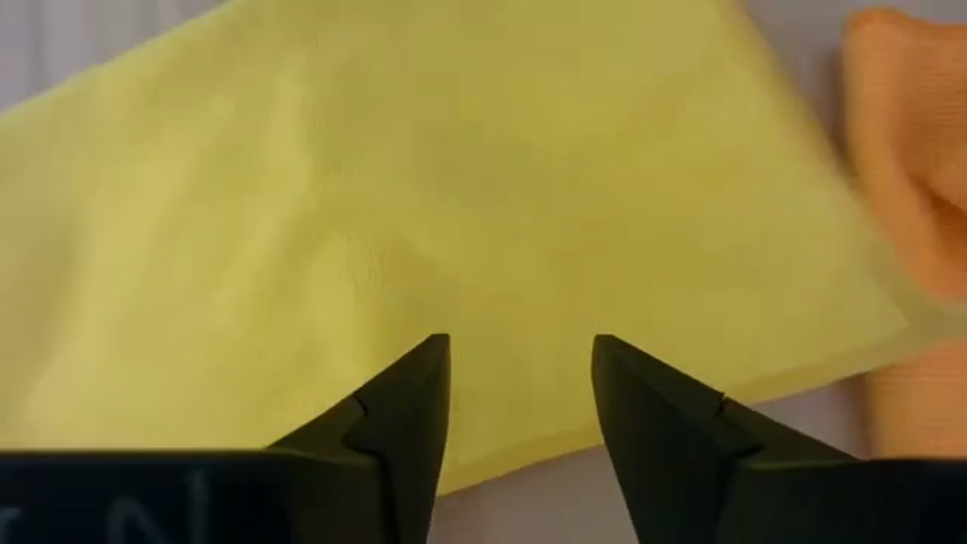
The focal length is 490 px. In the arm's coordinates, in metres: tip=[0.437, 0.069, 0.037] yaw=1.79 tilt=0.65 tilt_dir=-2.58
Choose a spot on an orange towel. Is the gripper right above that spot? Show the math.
Orange towel: pixel (904, 53)
Going straight down, the gripper lands at: (554, 373)
Error right in the image: about 0.105 m
Error up in the image: about 0.088 m
Image right, in the arm's axes = (cos(yaw), sin(yaw)) = (cos(1.79), sin(1.79)) = (-0.217, 0.976)
Image up, in the arm's axes = (-sin(yaw), cos(yaw)) = (-0.976, -0.217)
Move = error right * image right + error up * image up = 0.105 * (-0.217, 0.976) + 0.088 * (-0.976, -0.217) = (-0.109, 0.083) m
New position = tip + move = (0.437, 0.069) + (-0.109, 0.083) = (0.328, 0.152) m
Length of the move = sqrt((-0.109)^2 + 0.083^2) = 0.137 m
Lined up (within 0.02 m)? 0.137 >= 0.02, so no
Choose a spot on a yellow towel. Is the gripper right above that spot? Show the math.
Yellow towel: pixel (343, 179)
Going straight down, the gripper lands at: (554, 373)
Error right in the image: about -0.072 m
Error up in the image: about 0.069 m
Image right, in the arm's axes = (cos(yaw), sin(yaw)) = (cos(1.79), sin(1.79)) = (-0.217, 0.976)
Image up, in the arm's axes = (-sin(yaw), cos(yaw)) = (-0.976, -0.217)
Move = error right * image right + error up * image up = -0.072 * (-0.217, 0.976) + 0.069 * (-0.976, -0.217) = (-0.052, -0.085) m
New position = tip + move = (0.437, 0.069) + (-0.052, -0.085) = (0.385, -0.016) m
Length of the move = sqrt((-0.052)^2 + (-0.085)^2) = 0.100 m
Lined up (within 0.02 m)? 0.100 >= 0.02, so no
